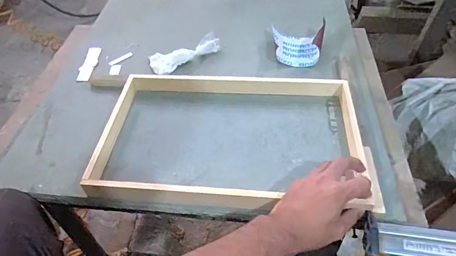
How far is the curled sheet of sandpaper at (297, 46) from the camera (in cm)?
68.7
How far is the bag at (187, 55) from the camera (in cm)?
70.5
